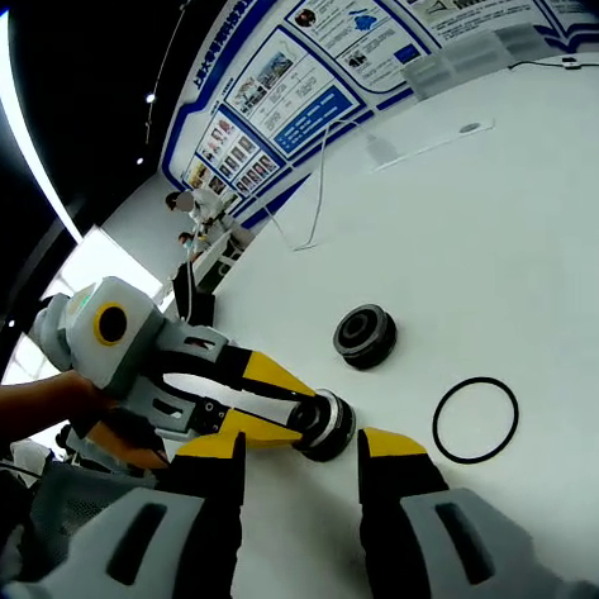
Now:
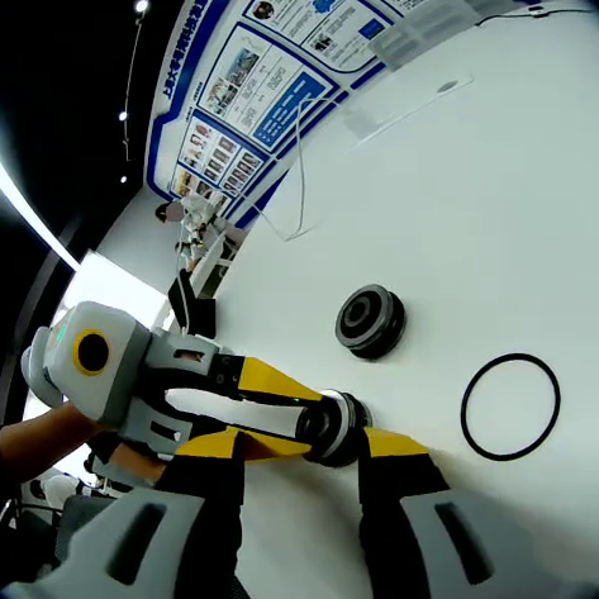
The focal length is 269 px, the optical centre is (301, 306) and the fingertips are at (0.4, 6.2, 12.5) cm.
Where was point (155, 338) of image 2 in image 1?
[168, 323]
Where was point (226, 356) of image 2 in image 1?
[234, 348]
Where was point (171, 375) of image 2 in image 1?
[179, 358]
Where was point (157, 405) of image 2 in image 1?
[161, 385]
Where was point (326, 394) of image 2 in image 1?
[318, 392]
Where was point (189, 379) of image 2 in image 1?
[196, 364]
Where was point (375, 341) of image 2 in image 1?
[367, 353]
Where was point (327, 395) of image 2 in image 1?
[319, 394]
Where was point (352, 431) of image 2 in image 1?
[338, 428]
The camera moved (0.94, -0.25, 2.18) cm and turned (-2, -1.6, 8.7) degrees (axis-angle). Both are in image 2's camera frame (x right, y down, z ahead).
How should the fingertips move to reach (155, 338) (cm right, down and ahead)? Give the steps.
Match in image 1: (168, 323)
Lens distortion: too large to triangulate
Estimated depth ≈ 16.6 cm
Right of the camera ≈ -10.2 cm
Down from the camera ≈ 2.2 cm
Offset = (right, down, depth) - fingertips = (-10.2, 2.2, 16.6) - (0.4, 6.2, 12.5) = (-10.6, -4.0, 4.1) cm
Would closing now pinch that exact spot? no
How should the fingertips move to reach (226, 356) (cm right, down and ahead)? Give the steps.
Match in image 1: (234, 348)
Lens distortion: too large to triangulate
Estimated depth ≈ 15.3 cm
Right of the camera ≈ -4.5 cm
Down from the camera ≈ 3.0 cm
Offset = (right, down, depth) - fingertips = (-4.5, 3.0, 15.3) - (0.4, 6.2, 12.5) = (-4.9, -3.2, 2.8) cm
Would closing now pinch that exact spot? no
